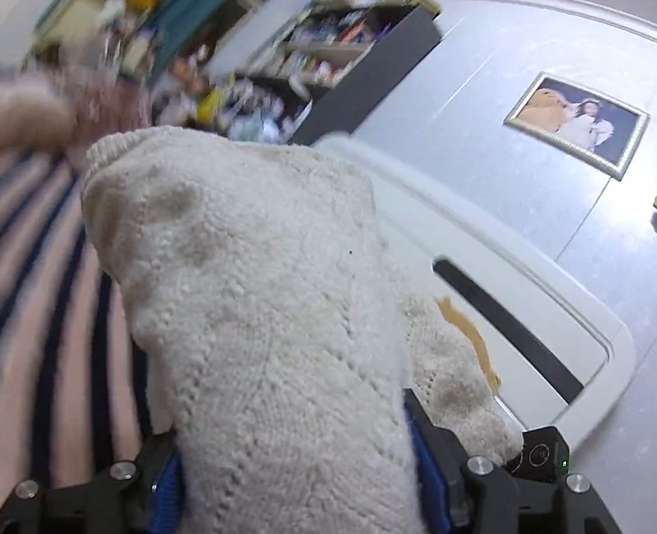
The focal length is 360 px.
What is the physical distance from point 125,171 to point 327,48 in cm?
210.3

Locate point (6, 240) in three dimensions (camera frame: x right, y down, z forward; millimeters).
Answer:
(-471, -56, 361)

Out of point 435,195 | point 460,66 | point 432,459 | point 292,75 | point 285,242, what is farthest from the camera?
point 292,75

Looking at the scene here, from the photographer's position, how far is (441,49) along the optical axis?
1.63 m

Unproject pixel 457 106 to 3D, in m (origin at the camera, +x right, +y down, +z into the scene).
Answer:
(0.581, -0.726, 1.401)

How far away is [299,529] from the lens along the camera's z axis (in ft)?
0.21

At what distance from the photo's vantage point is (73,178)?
70.6 cm

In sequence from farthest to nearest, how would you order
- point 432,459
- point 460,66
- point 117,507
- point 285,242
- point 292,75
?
point 292,75 > point 460,66 > point 285,242 > point 432,459 > point 117,507

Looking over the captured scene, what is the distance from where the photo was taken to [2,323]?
26.5 centimetres

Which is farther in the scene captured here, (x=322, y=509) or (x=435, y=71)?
(x=435, y=71)

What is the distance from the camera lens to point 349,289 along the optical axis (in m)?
0.11

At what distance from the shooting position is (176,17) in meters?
2.08

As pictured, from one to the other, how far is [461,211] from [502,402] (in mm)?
578

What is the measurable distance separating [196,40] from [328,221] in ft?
10.41

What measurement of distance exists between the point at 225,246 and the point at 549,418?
826mm

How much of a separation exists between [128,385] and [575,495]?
44.6 centimetres

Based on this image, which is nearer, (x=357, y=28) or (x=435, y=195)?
(x=435, y=195)

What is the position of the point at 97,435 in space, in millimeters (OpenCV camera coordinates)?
(-230, 163, 269)

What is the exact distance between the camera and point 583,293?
28.58 inches

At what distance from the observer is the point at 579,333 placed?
692mm

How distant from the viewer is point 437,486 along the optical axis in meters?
0.07

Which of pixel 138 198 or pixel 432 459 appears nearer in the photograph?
pixel 432 459

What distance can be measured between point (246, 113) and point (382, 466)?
7.787 feet
